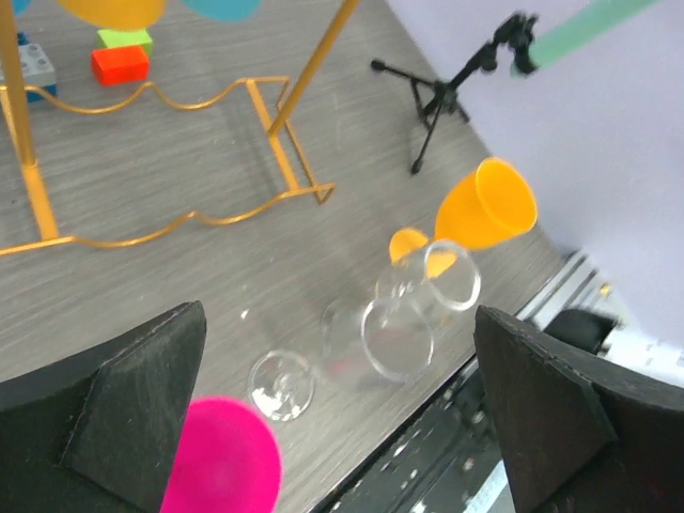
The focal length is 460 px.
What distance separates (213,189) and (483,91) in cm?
51.6

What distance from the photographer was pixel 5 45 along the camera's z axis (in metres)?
0.27

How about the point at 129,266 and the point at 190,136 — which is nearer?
the point at 129,266

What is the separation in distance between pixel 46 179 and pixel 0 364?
171 millimetres

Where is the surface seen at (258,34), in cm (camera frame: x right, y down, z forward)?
(-11.4, -30.0, 62.4)

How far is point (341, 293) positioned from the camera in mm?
532

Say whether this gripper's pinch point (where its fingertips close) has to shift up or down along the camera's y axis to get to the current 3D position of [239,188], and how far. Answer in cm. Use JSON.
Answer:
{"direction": "up", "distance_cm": 9.5}

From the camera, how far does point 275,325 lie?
47.9cm

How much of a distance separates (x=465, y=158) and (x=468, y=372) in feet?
1.13

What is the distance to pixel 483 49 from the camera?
59.0 cm

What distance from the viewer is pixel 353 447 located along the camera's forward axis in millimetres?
468

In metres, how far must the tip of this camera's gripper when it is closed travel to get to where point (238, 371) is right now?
0.32

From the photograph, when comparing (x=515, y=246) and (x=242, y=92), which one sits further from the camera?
(x=515, y=246)

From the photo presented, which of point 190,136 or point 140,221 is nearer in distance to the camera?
point 140,221

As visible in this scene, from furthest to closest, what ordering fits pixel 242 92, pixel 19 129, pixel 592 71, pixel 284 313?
1. pixel 592 71
2. pixel 242 92
3. pixel 284 313
4. pixel 19 129

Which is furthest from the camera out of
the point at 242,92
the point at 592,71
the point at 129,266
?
the point at 592,71

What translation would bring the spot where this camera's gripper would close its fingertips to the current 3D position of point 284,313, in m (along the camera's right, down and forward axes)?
(-0.058, 0.042, 0.339)

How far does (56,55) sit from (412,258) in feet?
1.39

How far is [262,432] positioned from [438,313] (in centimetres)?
17.0

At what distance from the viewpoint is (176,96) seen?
528 mm

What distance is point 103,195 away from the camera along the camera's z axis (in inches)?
17.60

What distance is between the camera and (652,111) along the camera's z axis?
24.67 inches

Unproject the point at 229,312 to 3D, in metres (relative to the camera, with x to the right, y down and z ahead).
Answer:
(-0.112, 0.056, 0.462)

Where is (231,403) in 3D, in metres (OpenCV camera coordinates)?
(-0.066, 0.088, 0.274)

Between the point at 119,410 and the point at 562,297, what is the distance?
0.73 m

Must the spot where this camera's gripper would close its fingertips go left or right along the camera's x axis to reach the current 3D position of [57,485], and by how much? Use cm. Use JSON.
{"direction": "left", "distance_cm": 4.4}

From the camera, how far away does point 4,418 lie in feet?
0.21
